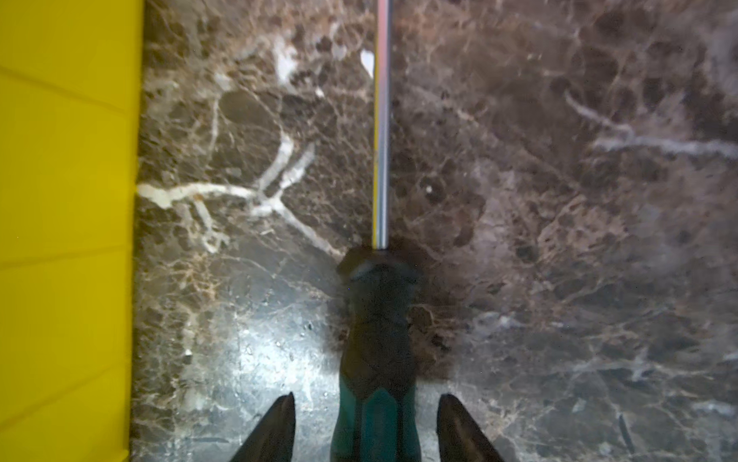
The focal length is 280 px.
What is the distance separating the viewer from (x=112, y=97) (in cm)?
9.9

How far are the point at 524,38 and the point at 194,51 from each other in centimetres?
11.8

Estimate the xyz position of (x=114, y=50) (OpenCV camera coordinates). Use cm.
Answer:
(-8.6, -5.7, 9.7)

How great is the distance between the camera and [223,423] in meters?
0.122

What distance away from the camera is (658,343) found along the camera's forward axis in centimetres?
10.7

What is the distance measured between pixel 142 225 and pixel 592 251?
0.578 feet

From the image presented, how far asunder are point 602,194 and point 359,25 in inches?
4.05

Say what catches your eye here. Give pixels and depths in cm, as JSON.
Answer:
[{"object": "screwdriver", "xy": [376, 381], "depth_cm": 8.7}]

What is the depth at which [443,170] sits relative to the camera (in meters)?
0.107

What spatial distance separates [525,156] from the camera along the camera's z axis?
10.4cm

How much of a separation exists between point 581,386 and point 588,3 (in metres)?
0.128

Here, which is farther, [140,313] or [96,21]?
[140,313]

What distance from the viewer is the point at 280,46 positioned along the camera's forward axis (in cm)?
10.6

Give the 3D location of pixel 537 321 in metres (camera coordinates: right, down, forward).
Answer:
(0.065, 0.033, 0.109)

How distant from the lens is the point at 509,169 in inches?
4.14

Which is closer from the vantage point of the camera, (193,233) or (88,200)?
(88,200)

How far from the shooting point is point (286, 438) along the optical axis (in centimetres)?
8.1
